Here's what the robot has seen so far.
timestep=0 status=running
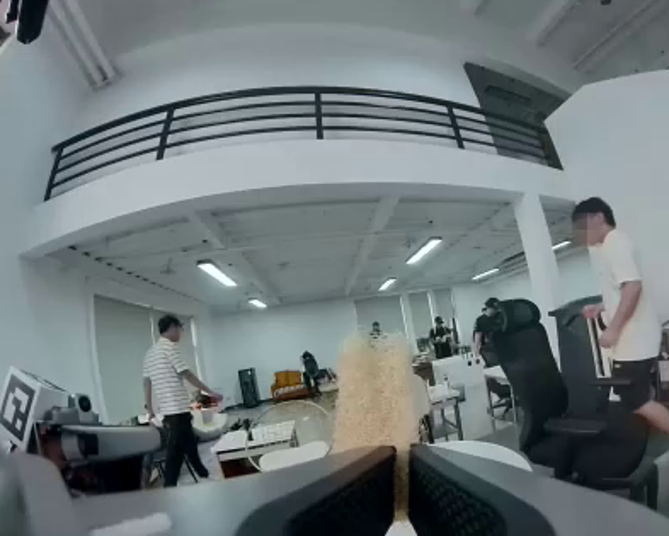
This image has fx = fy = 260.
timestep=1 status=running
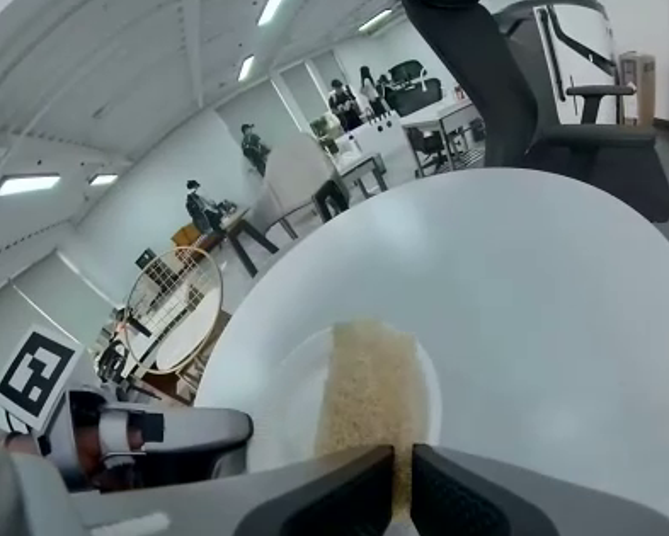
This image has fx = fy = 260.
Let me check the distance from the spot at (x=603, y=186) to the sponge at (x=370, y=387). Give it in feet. 2.4 feet.
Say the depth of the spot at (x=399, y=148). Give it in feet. 13.4 feet.
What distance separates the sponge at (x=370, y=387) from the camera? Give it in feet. 0.4 feet.
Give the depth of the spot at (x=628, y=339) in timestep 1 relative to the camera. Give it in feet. 0.3 feet.
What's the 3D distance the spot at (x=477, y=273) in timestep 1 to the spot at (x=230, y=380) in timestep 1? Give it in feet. 1.0 feet.
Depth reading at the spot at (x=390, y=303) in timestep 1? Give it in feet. 0.8 feet.
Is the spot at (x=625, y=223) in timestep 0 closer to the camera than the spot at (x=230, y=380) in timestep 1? No.
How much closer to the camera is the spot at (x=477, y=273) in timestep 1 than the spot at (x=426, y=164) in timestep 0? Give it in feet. 6.8 feet.
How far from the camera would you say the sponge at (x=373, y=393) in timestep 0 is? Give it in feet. 0.4 feet.
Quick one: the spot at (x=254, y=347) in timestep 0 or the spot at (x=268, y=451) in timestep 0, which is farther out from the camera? The spot at (x=254, y=347) in timestep 0.
